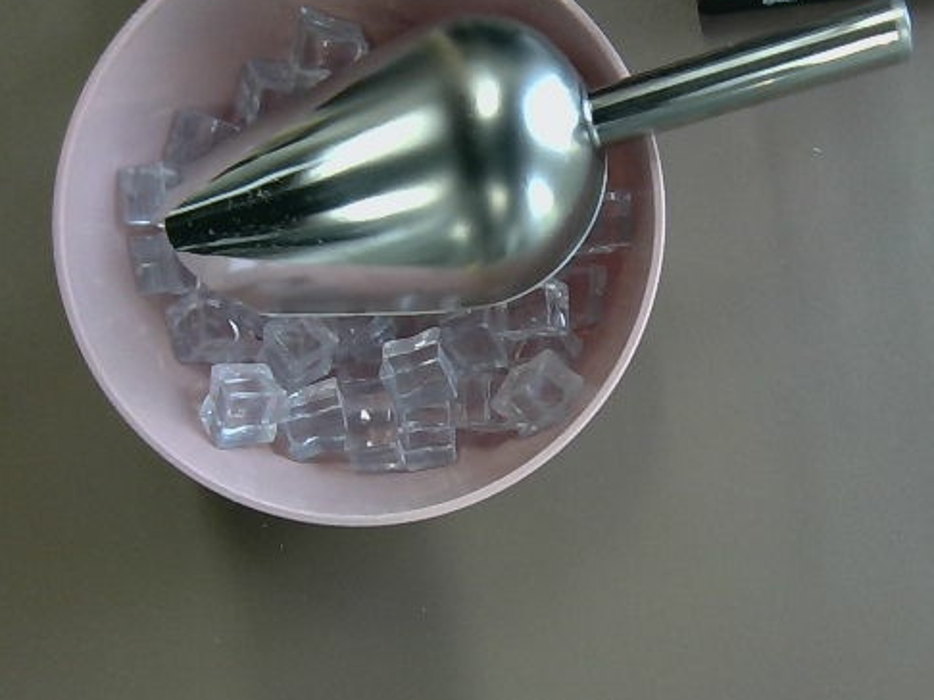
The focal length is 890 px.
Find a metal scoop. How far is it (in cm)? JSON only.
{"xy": [431, 185], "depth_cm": 27.6}
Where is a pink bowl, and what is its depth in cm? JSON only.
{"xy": [175, 56], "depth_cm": 30.6}
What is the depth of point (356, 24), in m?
0.322
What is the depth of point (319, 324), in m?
0.322
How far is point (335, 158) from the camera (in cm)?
28.0
